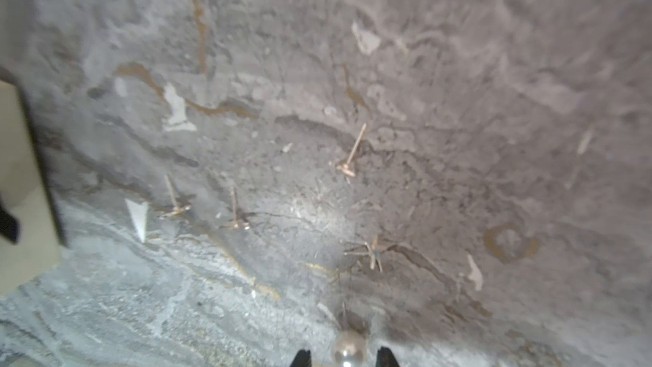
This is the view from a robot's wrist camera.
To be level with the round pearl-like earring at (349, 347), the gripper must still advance 0.9 cm.
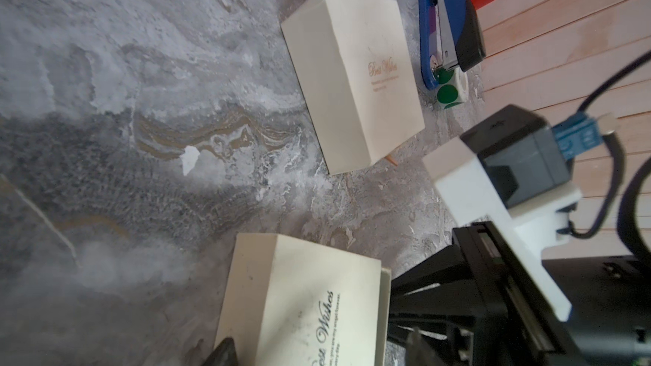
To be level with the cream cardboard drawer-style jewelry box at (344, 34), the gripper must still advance 10.0 cm.
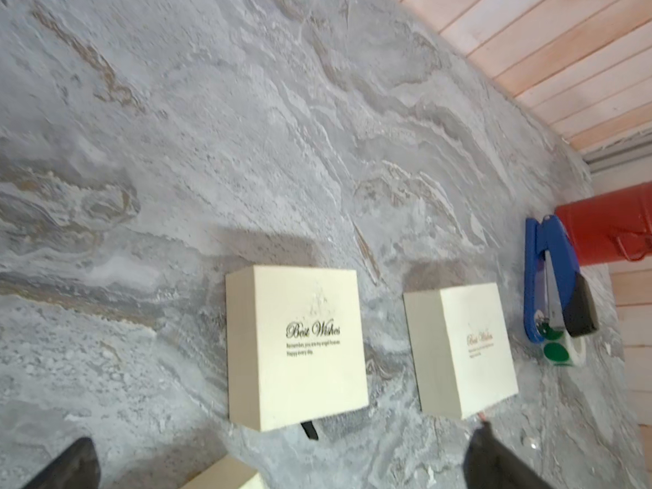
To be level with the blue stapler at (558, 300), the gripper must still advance 27.8 cm.
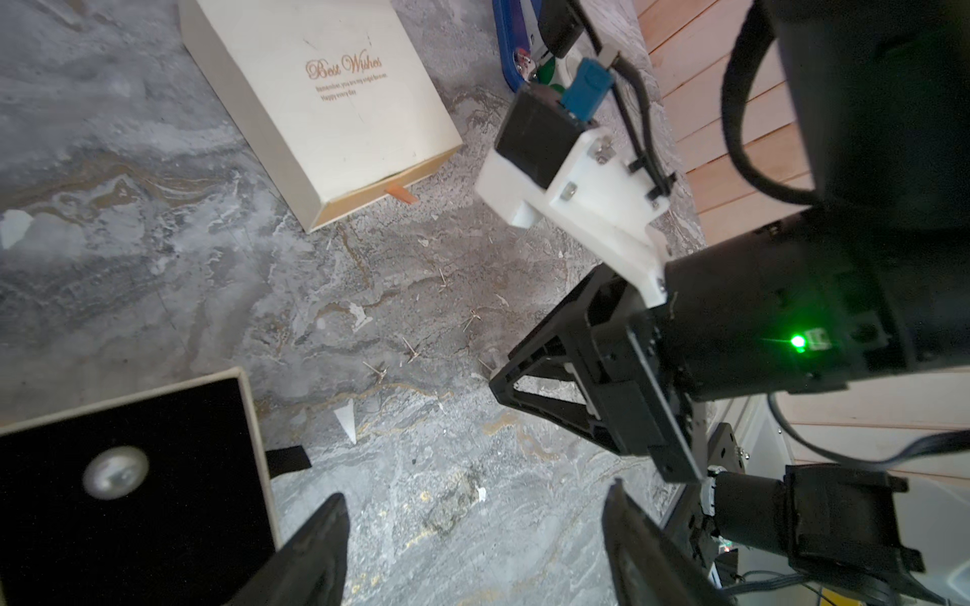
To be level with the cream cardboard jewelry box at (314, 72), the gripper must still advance 11.1 cm.
